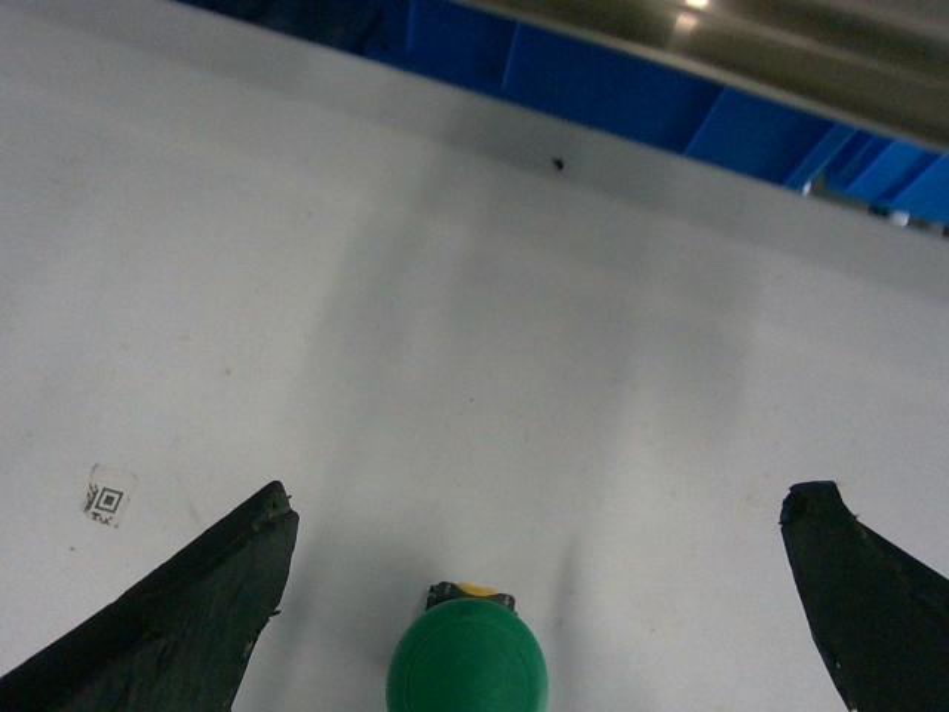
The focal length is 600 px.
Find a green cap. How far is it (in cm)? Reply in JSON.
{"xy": [467, 672], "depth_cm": 13.9}
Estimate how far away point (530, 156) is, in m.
0.28
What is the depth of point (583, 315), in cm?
25.7
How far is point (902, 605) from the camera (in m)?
0.07
